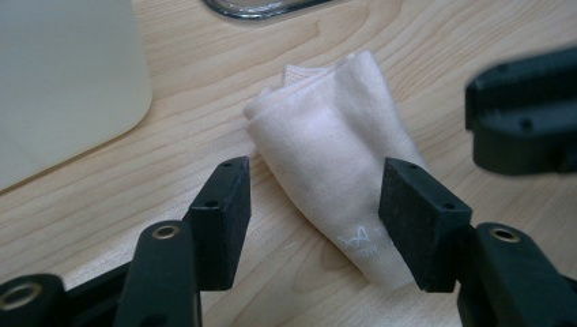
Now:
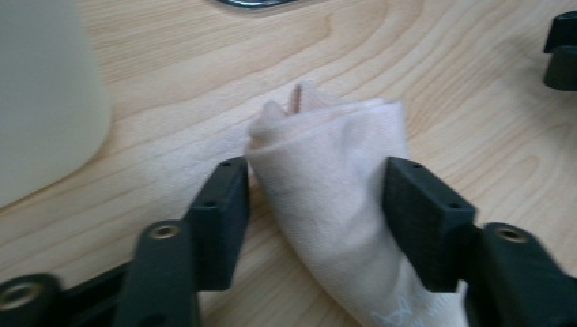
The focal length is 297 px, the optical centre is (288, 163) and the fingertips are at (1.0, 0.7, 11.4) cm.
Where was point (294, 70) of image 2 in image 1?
[289, 61]
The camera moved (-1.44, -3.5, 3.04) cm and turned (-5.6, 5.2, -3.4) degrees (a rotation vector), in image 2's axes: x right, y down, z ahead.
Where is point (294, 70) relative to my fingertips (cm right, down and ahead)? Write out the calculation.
In image 1: (289, 61)
Lens distortion: small
With the camera's turn undone = (289, 61) rotated by (5.6, -5.2, 3.4) degrees = (269, 26)
Disparity in y = 26 - 70 = -44 px
Pixels from centre = 26 - 163 = -137 px
Depth = (focal length × move down - pixels from centre × move ahead) / disparity = (297 × (-3.5) - (-137) × 3.04) / (-44) = (-1039.5 - (-416.48)) / (-44) = -623.02 / (-44) = 14.2 cm
Right of the camera = (x - centre x) × depth / focal length = (294 - 288) × 14.2 / 297 = 0.3 cm
Down from the camera = (y - centre y) × depth / focal length = (70 - 163) × 14.2 / 297 = -4.4 cm
From the fingertips = (right, down, depth) - fingertips = (0.3, -4.4, 14.2) - (1.0, 0.7, 11.4) = (-0.7, -5.1, 2.8) cm
Between the fingers? no
